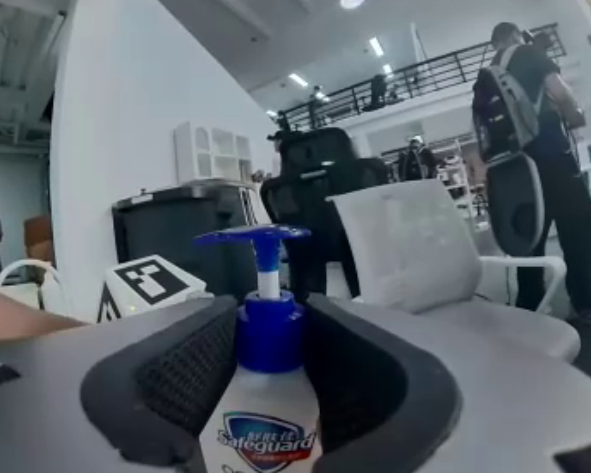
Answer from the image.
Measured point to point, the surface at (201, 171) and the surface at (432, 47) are 5.31 meters apart.
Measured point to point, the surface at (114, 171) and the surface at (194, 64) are 2.36 meters apart.
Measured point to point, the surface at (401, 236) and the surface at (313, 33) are 5.88 meters apart.
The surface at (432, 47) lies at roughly 4.19 meters from the camera.
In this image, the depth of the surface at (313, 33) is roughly 4.66 meters.
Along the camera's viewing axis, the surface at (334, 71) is 5.33 meters out.
